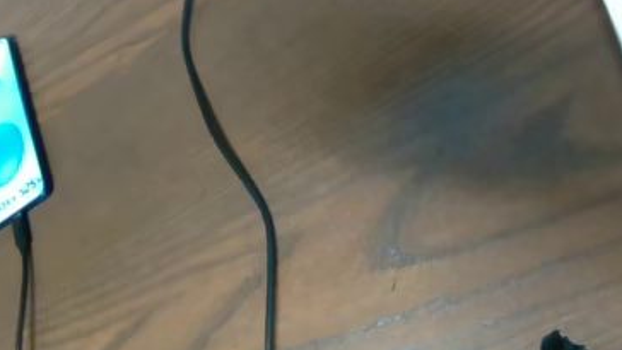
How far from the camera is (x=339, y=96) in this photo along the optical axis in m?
0.340

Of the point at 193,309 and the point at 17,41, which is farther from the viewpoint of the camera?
the point at 17,41

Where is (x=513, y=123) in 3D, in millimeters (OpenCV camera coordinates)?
(103, -26, 304)

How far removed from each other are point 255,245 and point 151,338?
9.4cm

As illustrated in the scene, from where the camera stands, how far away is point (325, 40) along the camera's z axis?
0.352 meters

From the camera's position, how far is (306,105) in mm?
346

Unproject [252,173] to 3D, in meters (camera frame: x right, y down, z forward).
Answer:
(-0.038, -0.001, 0.347)

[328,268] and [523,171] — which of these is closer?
[523,171]

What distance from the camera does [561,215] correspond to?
28.6 cm

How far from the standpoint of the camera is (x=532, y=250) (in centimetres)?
28.6

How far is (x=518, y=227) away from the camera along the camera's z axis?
291 millimetres

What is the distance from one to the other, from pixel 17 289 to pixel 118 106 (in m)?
0.159

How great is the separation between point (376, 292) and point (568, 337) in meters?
0.091

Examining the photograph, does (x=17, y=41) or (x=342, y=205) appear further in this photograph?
(x=17, y=41)

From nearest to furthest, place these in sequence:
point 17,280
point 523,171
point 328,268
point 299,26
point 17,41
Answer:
point 523,171 < point 328,268 < point 299,26 < point 17,280 < point 17,41

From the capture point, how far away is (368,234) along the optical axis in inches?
12.38

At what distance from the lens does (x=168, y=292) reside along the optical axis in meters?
0.347

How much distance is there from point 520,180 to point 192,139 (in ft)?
0.655

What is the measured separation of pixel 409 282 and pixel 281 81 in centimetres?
14.7

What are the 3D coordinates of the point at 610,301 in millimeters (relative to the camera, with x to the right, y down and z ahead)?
(136, 58, 270)

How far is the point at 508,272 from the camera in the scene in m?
0.287

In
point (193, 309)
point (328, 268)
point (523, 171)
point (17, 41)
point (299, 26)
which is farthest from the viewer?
point (17, 41)

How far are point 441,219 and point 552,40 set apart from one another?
0.108 metres
